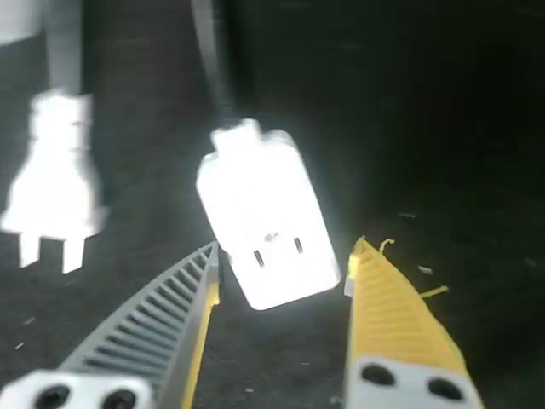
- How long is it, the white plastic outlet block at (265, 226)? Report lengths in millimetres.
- About 58 millimetres.
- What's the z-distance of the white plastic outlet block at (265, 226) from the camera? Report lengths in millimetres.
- 115 millimetres.
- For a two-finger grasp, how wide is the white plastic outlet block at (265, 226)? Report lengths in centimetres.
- Probably around 3.2 centimetres.
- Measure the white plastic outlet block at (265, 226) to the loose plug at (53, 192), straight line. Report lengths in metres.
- Roughly 0.066 metres.
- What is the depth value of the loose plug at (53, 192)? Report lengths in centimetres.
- 12.0 centimetres, roughly.
